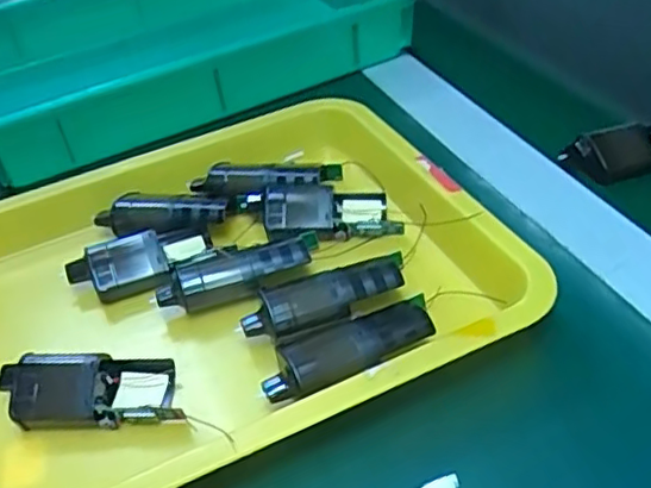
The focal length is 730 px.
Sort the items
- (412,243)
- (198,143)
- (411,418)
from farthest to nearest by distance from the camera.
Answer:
(198,143) > (412,243) > (411,418)

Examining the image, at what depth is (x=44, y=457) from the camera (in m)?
0.355

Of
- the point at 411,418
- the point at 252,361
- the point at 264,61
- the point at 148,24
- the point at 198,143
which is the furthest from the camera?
the point at 148,24

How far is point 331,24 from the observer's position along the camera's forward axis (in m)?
0.583

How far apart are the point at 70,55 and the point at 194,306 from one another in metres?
0.429

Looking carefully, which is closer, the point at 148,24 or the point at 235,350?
the point at 235,350

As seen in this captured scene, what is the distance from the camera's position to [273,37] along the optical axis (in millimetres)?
566

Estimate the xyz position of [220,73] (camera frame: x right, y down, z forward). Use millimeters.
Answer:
(-82, -133, 565)

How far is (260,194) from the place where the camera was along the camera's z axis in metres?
0.474

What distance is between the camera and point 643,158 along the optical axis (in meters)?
0.490

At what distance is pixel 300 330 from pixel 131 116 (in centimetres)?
25.9

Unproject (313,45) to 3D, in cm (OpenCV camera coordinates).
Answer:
(-1.0, -16.1, 59.0)

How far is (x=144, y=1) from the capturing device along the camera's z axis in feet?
2.340

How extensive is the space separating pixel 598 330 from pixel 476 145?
0.722ft

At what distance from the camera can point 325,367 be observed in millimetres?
354

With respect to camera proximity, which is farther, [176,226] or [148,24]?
[148,24]

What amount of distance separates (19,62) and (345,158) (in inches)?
15.38

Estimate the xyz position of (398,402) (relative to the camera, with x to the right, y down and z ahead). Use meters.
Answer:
(0.035, 0.077, 0.354)

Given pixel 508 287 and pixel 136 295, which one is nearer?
pixel 508 287

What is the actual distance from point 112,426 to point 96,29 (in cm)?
48.3

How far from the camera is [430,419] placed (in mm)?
347

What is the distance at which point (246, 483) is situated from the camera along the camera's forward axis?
33.0cm

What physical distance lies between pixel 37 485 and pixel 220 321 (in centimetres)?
12.5
